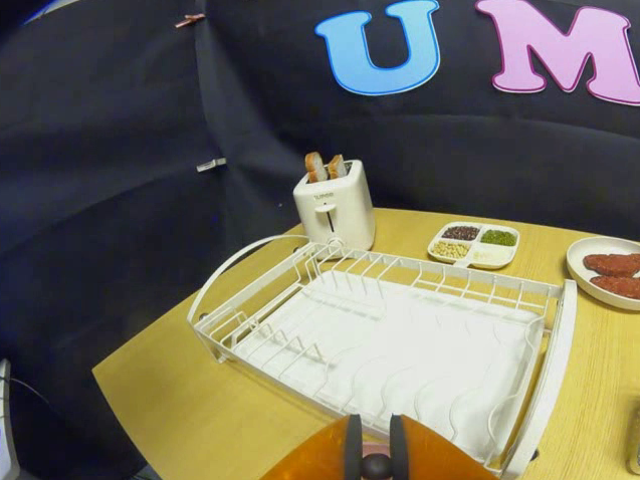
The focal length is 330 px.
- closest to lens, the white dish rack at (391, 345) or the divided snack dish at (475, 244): white dish rack
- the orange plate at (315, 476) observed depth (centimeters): 7.7
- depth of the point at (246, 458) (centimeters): 25.1
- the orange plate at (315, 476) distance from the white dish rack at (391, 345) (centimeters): 29.4
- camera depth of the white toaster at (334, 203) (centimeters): 54.3
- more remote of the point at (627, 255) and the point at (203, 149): point at (203, 149)
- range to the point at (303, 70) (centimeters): 76.4
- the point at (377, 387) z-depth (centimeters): 29.9
